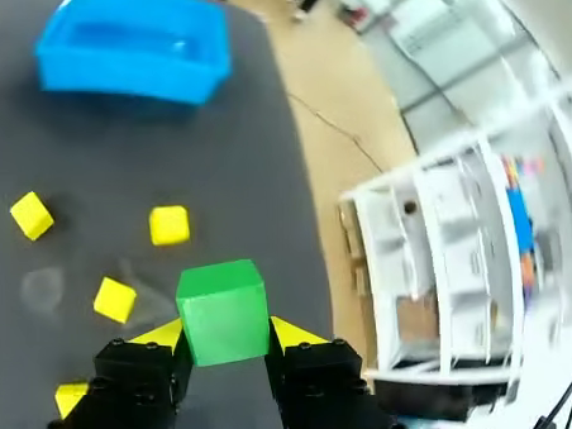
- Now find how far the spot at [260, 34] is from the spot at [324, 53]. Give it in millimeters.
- 2046 millimeters
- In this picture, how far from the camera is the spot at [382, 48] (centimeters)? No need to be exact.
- 303 centimeters
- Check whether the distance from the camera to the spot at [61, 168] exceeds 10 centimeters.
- Yes
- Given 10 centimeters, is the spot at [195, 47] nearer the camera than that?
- No
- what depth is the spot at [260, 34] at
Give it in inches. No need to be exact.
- 18 inches
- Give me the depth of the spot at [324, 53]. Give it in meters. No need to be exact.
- 2.12 meters
